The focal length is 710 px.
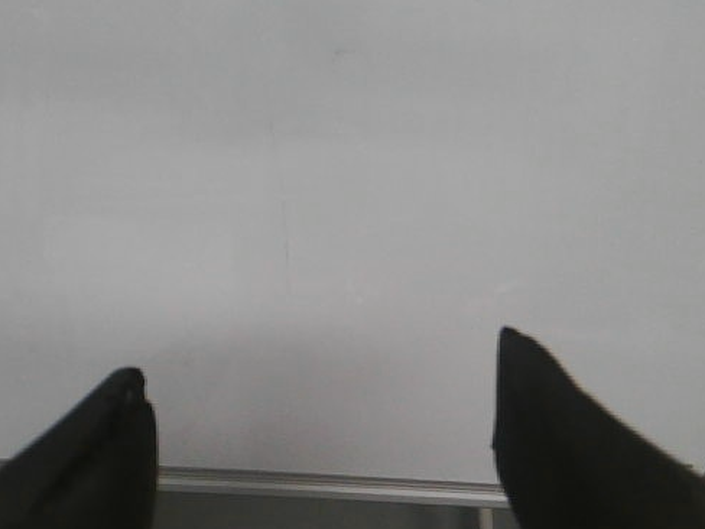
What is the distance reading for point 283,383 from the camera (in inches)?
14.66

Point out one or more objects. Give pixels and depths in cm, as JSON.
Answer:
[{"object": "whiteboard", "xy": [321, 107], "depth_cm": 28.8}]

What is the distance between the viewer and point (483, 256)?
0.331 meters

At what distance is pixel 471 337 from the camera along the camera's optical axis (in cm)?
35.9

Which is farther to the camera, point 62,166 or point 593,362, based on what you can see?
point 593,362

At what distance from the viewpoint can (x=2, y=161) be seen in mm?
296

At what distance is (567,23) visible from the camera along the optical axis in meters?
0.273

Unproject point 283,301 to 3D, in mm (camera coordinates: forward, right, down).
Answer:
(343, -33, 18)

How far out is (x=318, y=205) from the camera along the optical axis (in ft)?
1.030

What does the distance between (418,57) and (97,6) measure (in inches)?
4.91

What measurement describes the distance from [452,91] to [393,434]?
196 mm

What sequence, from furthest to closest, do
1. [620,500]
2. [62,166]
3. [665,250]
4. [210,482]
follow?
[210,482], [665,250], [62,166], [620,500]

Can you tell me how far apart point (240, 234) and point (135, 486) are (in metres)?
0.223

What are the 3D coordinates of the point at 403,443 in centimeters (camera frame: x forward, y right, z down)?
(40.0, 2.8, 9.7)

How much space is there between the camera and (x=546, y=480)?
0.323 feet

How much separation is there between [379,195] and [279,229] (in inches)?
1.88

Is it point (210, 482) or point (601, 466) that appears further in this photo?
point (210, 482)

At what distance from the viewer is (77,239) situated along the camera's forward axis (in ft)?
1.047
